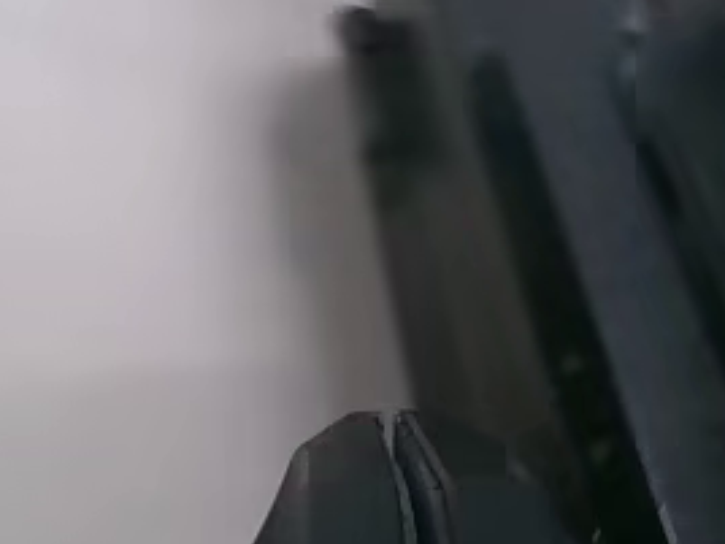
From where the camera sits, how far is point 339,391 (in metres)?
0.117

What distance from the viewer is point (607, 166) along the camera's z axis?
12.0cm

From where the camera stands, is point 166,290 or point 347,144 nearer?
point 166,290

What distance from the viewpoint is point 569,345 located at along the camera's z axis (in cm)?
10.1

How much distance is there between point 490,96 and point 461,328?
2.9cm

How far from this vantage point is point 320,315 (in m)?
0.123

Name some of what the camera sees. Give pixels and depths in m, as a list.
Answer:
- case (720, 331): 0.108 m

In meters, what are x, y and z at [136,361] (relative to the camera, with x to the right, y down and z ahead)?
(-0.023, 0.009, 0.108)

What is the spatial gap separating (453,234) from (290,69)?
0.043 metres

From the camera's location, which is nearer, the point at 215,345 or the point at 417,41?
the point at 215,345

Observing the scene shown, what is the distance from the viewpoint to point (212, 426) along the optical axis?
10.7 centimetres

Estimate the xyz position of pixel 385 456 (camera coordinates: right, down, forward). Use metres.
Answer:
(0.002, 0.014, 0.082)

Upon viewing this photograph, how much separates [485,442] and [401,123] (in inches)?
2.47

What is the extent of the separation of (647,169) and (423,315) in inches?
1.17

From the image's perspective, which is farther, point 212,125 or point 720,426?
point 212,125

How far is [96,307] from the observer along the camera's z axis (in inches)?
4.34

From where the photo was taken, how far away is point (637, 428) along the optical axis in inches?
3.73

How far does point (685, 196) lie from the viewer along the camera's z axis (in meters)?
0.121
